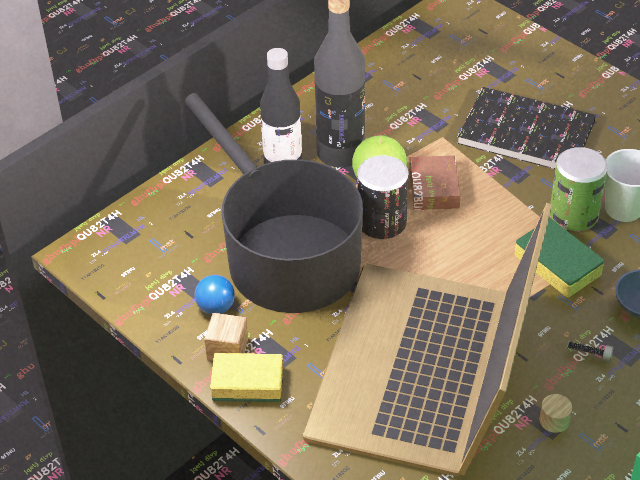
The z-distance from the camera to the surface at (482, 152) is 2.19 m.
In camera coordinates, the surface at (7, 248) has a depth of 2.09 m.
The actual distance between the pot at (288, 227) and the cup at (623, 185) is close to 0.50 m.
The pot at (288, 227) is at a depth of 2.08 m.
